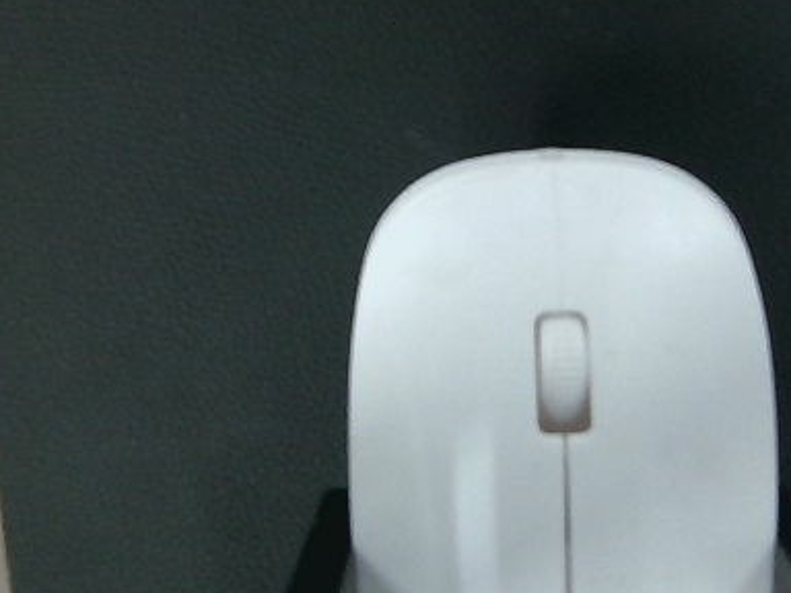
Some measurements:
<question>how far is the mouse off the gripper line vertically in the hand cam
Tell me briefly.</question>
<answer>The mouse is 3.2 cm up.</answer>
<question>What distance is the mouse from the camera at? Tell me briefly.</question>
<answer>The mouse sits about 13.8 cm away.</answer>
